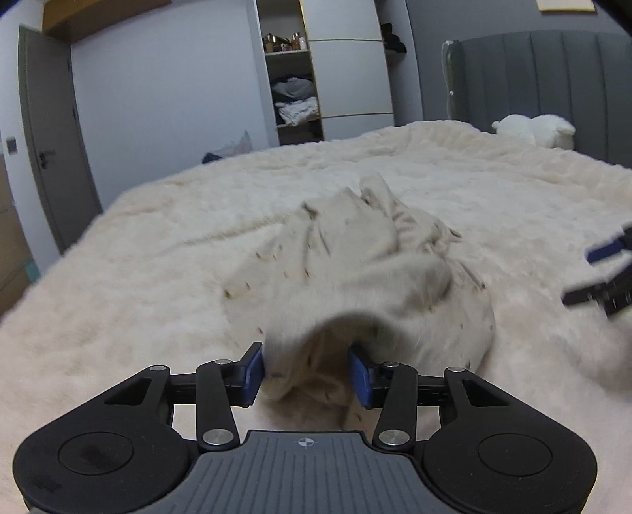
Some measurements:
When you look at this picture and think about how far things are from the camera, which would you say is nearer, point 384,51 or point 183,261?
Point 183,261
From this vantage point, how far off is point 264,123? Roughly is fine.
Roughly 7ft
Find the fluffy cream bed and give the pixel.
158,237
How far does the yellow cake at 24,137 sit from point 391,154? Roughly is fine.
I can't spot any yellow cake.
